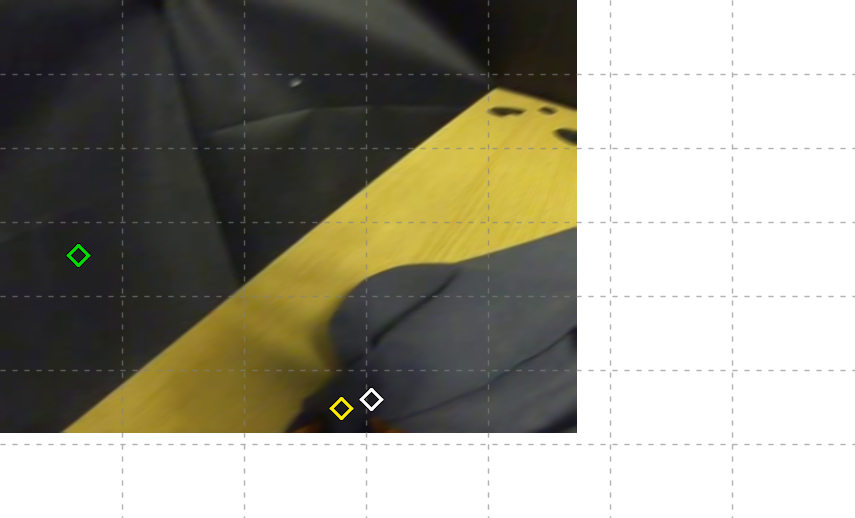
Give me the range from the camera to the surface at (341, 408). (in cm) approximately 13.5 cm
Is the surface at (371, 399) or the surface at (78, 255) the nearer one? the surface at (371, 399)
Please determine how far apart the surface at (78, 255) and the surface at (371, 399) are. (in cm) approximately 48.8 cm
